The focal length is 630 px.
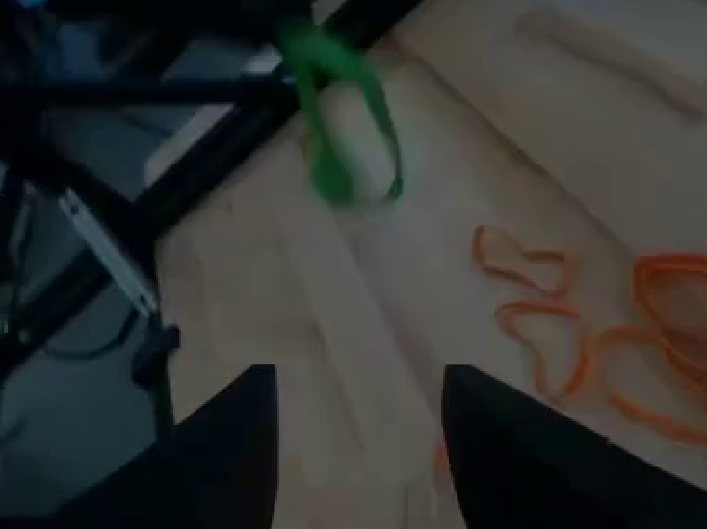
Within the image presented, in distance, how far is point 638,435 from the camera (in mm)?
291

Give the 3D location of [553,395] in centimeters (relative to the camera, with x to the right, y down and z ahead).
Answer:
(10.1, 6.7, 32.4)

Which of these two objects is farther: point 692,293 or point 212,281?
point 212,281

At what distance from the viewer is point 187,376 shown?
514 millimetres

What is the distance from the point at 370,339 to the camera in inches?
16.47

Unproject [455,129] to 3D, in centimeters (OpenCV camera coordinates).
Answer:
(7.5, -10.1, 48.1)

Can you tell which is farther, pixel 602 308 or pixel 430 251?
pixel 430 251

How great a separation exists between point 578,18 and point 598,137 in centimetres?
12.2

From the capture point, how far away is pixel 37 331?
28.37 inches

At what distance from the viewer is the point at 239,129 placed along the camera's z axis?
0.662 m

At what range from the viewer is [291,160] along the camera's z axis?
60.1 cm

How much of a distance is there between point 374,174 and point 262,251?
0.120 metres

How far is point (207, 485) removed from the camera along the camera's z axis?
2.45 inches

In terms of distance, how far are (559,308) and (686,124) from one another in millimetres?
128

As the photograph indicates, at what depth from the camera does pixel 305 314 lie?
470mm

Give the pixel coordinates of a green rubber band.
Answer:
(341,116)

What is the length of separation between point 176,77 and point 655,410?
50.0 centimetres

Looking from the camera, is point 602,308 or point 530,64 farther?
point 530,64
